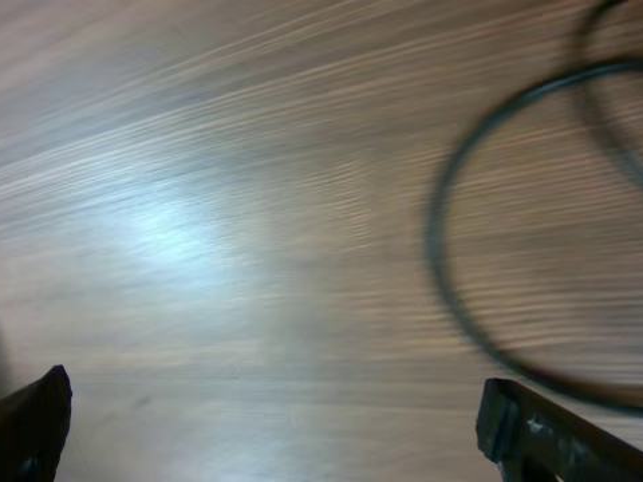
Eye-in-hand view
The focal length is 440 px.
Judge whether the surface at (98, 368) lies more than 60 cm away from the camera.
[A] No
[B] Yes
[A]

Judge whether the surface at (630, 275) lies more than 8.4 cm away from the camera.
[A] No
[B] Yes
[B]

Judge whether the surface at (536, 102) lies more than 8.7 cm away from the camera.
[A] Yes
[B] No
[A]

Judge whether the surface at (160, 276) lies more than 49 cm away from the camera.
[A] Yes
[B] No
[B]

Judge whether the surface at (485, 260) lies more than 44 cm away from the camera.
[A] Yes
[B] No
[B]

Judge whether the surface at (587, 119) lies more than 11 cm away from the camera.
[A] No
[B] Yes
[B]

